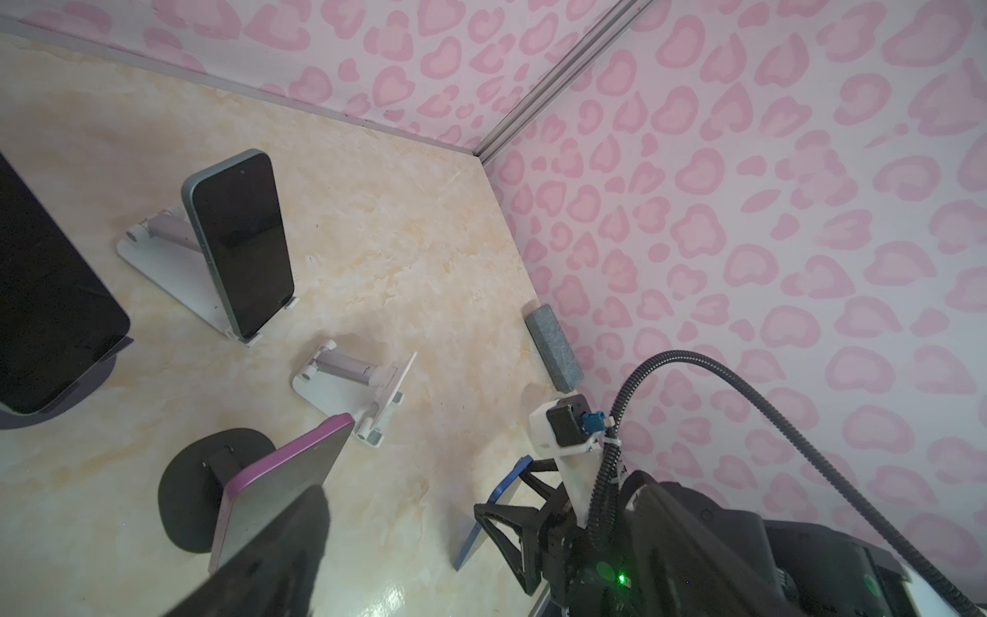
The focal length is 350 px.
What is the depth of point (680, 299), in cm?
63.9
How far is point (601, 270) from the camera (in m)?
0.72
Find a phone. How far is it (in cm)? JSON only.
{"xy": [231, 194], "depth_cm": 24.5}
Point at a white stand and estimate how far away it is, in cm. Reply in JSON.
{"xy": [337, 382], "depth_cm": 37.1}
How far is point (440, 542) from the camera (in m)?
0.40
